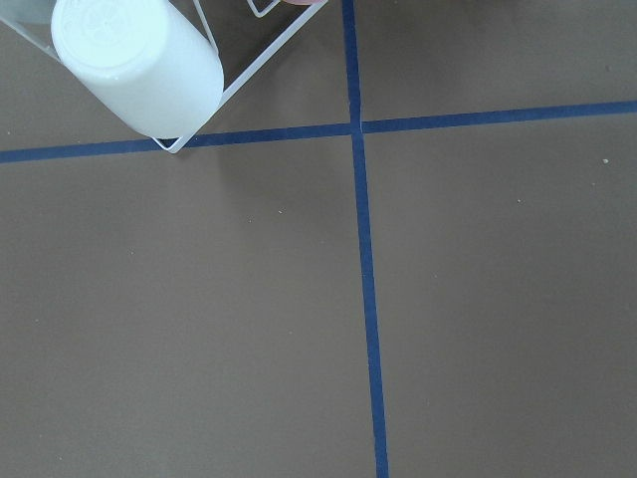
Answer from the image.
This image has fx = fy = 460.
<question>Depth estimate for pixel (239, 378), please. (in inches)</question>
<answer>15 inches.</answer>
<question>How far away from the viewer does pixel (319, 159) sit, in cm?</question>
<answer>38 centimetres.</answer>
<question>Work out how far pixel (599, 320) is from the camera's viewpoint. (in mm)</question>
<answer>374 millimetres.</answer>
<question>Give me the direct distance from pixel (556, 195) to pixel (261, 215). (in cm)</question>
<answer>24 centimetres.</answer>
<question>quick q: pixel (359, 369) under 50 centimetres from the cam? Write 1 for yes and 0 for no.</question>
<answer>1</answer>
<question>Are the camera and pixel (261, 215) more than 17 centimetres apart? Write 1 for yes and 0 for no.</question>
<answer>1</answer>
